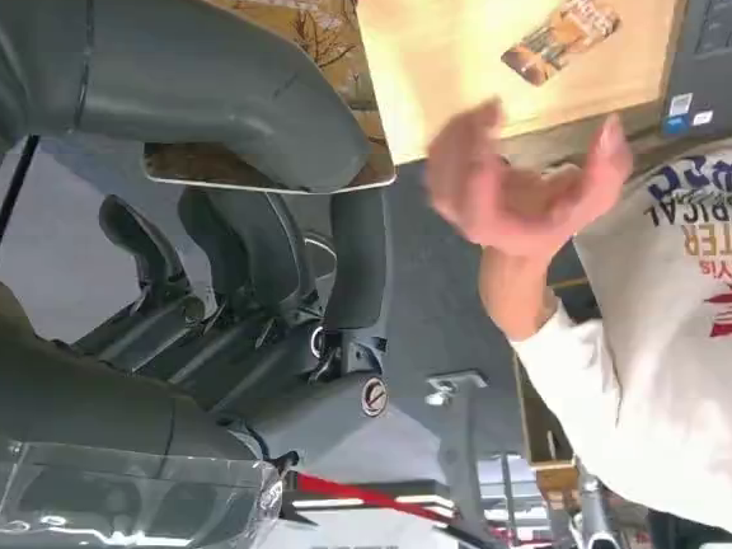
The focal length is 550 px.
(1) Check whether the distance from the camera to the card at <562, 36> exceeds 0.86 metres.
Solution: No
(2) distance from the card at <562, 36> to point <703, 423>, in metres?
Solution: 0.489
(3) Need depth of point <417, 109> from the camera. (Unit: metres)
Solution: 0.516
